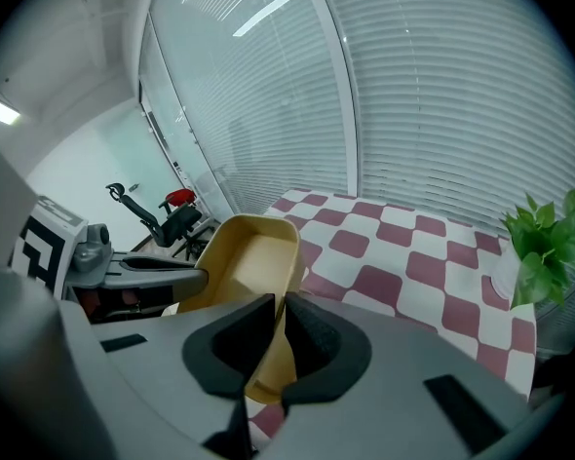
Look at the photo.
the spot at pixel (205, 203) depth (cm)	185.0
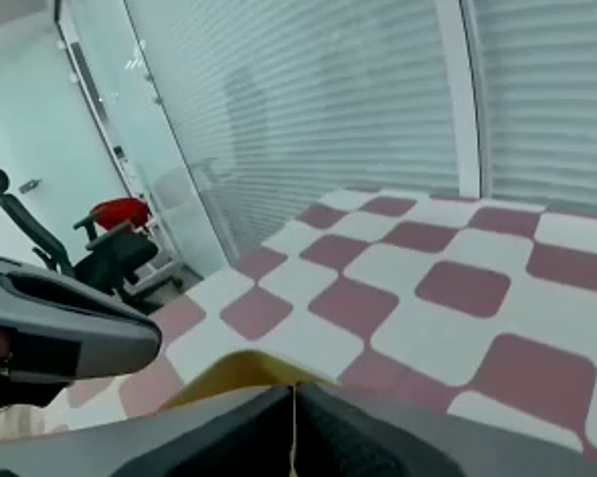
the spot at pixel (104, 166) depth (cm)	253.5
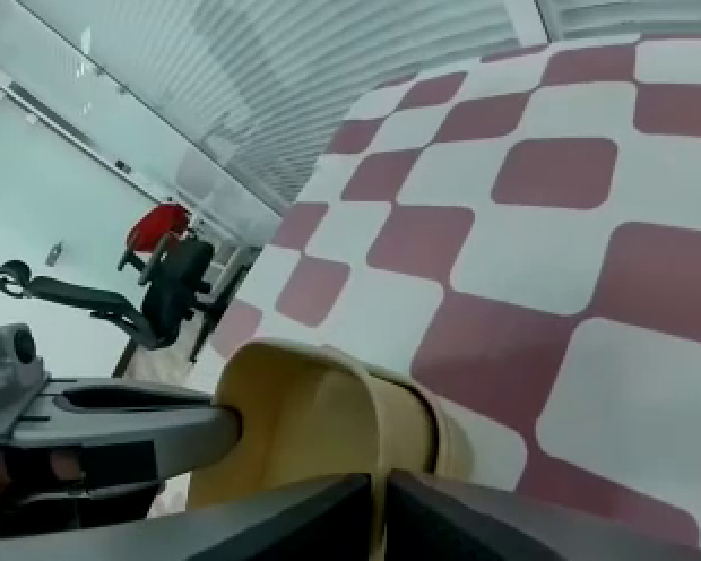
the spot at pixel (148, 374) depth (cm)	233.2
